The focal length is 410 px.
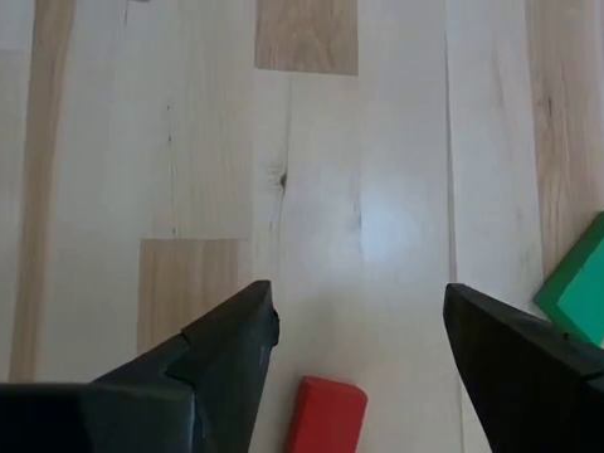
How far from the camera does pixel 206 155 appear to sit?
0.558 ft

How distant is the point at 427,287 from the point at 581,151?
0.11 meters

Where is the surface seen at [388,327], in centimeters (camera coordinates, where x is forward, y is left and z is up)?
(17.1, -3.7, -4.3)

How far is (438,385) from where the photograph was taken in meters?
0.17

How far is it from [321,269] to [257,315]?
86 mm

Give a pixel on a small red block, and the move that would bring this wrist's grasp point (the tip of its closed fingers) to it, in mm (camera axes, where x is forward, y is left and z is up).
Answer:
(325, 413), offset (42, 8, -50)

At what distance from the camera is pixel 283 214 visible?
0.17m

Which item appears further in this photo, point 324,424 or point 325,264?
point 325,264

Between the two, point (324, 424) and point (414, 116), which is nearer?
point (324, 424)

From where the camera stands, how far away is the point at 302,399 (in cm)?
15.5

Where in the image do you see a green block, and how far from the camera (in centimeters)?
[602,273], 17.0 centimeters

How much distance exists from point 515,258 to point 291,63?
133 mm

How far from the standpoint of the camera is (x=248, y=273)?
16.7 centimetres

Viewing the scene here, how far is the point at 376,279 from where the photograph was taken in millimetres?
172

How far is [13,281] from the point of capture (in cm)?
15.6

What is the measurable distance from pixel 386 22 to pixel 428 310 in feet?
0.43

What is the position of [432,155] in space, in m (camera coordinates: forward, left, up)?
(0.182, -0.059, 0.032)

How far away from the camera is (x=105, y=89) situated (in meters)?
0.17
